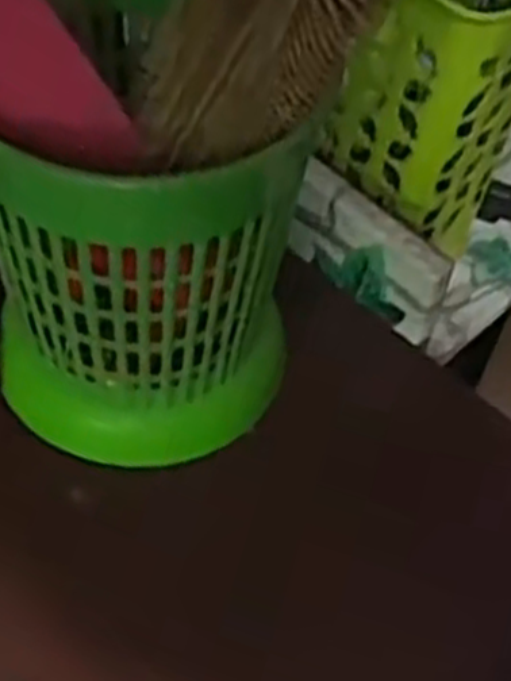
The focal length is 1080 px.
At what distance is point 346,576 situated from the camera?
0.40 meters

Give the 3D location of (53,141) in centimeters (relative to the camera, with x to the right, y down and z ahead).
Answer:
(-6.0, -5.9, 32.8)

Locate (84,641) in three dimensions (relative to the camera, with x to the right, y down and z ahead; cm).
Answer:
(-6.0, 10.5, 36.6)

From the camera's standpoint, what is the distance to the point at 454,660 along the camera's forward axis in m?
0.39

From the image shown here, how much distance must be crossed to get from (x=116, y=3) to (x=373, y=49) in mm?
106

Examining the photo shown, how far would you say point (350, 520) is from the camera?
418 mm

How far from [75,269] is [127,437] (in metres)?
0.09

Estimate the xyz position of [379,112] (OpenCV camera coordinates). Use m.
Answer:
(0.049, -0.091, 0.450)

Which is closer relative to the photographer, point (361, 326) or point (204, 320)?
point (204, 320)

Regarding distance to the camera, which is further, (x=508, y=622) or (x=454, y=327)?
(x=454, y=327)

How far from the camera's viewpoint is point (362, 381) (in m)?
0.47

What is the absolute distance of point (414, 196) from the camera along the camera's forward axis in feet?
1.53

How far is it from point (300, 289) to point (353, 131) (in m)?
0.07

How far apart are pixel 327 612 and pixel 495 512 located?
7.6 cm

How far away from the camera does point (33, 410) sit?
41.8 cm

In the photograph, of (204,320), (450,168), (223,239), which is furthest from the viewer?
(450,168)

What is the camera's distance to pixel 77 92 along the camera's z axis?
1.019 ft

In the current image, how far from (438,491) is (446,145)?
13.8cm

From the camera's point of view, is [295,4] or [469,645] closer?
[295,4]

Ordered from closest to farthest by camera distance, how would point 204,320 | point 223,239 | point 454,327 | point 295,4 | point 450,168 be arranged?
point 295,4, point 223,239, point 204,320, point 450,168, point 454,327

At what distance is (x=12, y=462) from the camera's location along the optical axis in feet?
1.34

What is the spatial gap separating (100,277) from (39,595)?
0.396 feet

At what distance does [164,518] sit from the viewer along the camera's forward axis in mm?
409
